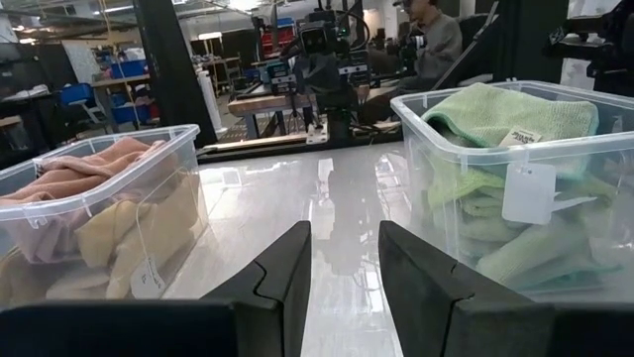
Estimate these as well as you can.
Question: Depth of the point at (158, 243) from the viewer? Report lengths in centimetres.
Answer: Roughly 36.3 centimetres.

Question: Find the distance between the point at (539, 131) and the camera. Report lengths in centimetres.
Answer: Depth: 29.3 centimetres.

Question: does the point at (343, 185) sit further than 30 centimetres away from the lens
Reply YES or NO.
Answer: YES

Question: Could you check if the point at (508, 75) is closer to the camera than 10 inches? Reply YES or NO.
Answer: NO

